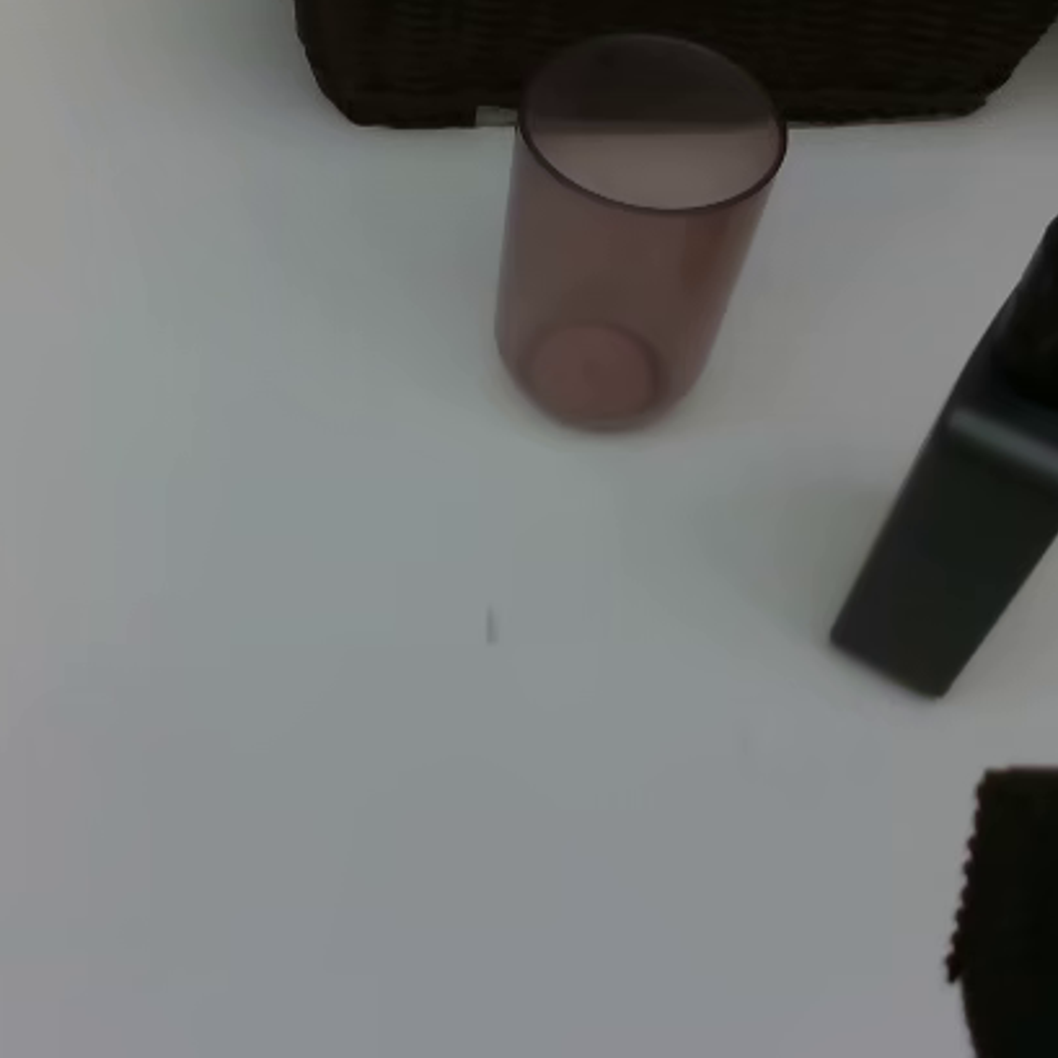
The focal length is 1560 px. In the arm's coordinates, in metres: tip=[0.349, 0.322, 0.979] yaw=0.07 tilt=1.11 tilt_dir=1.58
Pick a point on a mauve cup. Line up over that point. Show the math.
Mauve cup: at (635, 228)
Spot straight below the gripper: below the image
Offset right in the image ≈ 0.071 m
Offset up in the image ≈ 0.231 m
Image right, in the arm's axes = (cos(yaw), sin(yaw)) = (cos(0.07), sin(0.07)) = (0.998, 0.070)
Image up, in the arm's axes = (-sin(yaw), cos(yaw)) = (-0.070, 0.998)
Move = offset right * image right + offset up * image up = 0.071 * (0.998, 0.070) + 0.231 * (-0.070, 0.998) = (0.055, 0.236) m
Target = tip + move = (0.349, 0.322) + (0.055, 0.236) = (0.404, 0.558) m
Distance to move = sqrt(0.055^2 + 0.236^2) = 0.242 m
Already lined up (within 0.02 m)? 0.242 >= 0.02, so no
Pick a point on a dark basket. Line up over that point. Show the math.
Dark basket: at (684, 1)
Spot straight below the gripper: below the image
Offset right in the image ≈ 0.102 m
Offset up in the image ≈ 0.352 m
Image right, in the arm's axes = (cos(yaw), sin(yaw)) = (cos(0.07), sin(0.07)) = (0.998, 0.070)
Image up, in the arm's axes = (-sin(yaw), cos(yaw)) = (-0.070, 0.998)
Move = offset right * image right + offset up * image up = 0.102 * (0.998, 0.070) + 0.352 * (-0.070, 0.998) = (0.077, 0.358) m
Target = tip + move = (0.349, 0.322) + (0.077, 0.358) = (0.426, 0.680) m
Distance to move = sqrt(0.077^2 + 0.358^2) = 0.366 m
Already lined up (within 0.02 m)? 0.366 >= 0.02, so no
